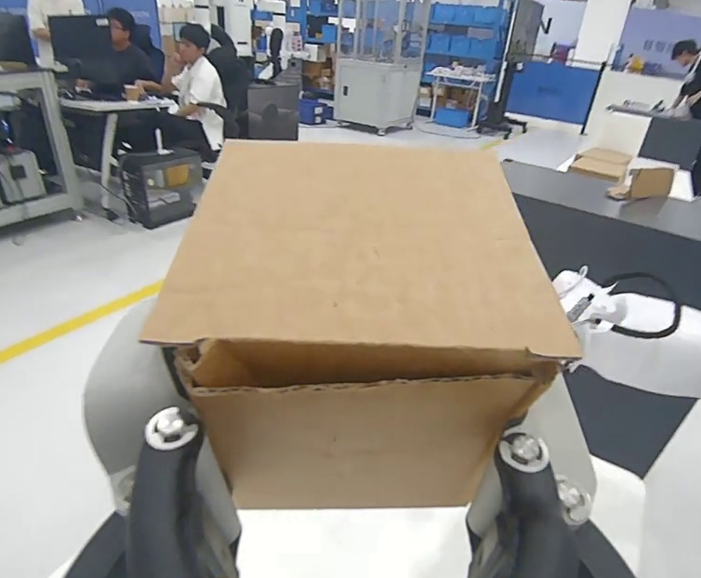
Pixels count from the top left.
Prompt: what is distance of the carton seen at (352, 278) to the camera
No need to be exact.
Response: 9 centimeters.

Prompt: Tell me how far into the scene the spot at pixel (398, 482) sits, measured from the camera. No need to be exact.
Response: 12 centimeters.

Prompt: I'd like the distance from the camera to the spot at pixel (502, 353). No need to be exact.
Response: 8 centimeters.

